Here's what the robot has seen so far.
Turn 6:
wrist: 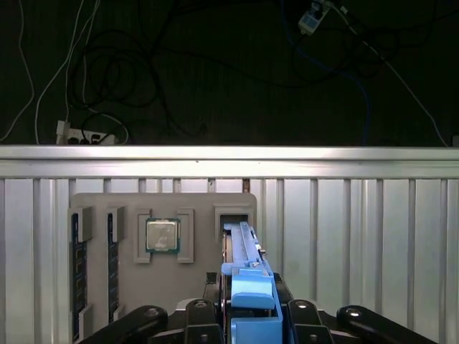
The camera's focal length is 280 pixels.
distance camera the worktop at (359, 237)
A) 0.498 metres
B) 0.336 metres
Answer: B
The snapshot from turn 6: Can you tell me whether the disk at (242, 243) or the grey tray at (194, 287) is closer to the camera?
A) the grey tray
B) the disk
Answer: B
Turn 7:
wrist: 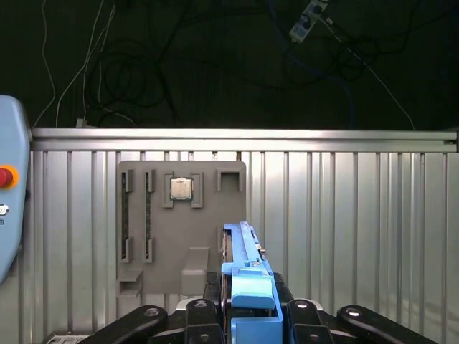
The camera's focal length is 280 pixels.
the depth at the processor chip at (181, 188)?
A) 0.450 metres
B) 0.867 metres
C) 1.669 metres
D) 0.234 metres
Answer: A
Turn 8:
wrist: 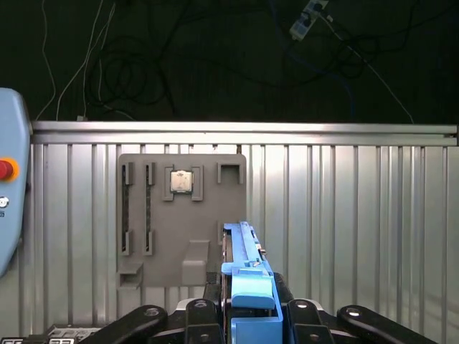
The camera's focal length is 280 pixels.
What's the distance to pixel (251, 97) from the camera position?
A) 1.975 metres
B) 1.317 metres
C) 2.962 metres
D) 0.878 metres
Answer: B
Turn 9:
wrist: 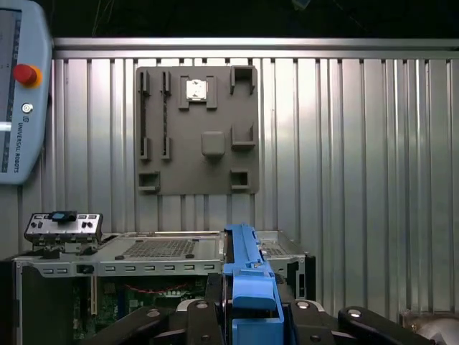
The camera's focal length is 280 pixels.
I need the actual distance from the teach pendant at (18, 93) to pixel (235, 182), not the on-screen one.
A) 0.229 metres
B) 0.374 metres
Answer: B
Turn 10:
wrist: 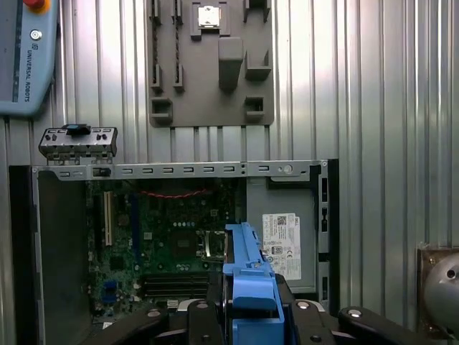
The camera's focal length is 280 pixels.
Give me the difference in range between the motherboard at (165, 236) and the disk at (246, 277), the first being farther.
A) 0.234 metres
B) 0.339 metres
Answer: B
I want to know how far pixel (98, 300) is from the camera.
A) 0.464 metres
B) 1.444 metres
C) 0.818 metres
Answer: A
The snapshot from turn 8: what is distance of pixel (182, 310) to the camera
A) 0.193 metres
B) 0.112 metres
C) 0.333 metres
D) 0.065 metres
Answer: B
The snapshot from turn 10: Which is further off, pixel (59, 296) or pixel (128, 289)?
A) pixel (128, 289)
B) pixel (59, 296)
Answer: A
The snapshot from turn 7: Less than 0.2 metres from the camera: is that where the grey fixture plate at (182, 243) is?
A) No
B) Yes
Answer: A
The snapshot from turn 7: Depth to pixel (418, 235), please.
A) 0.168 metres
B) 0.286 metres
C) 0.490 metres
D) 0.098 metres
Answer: C
